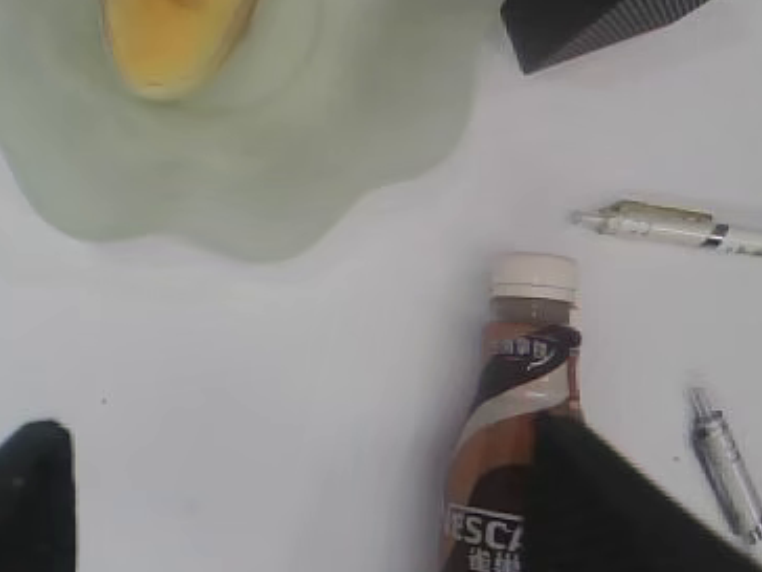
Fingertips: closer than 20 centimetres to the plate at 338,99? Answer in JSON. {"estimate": false}
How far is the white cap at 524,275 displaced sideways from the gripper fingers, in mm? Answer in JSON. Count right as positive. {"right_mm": 87}
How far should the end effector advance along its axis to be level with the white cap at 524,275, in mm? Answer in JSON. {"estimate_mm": 253}
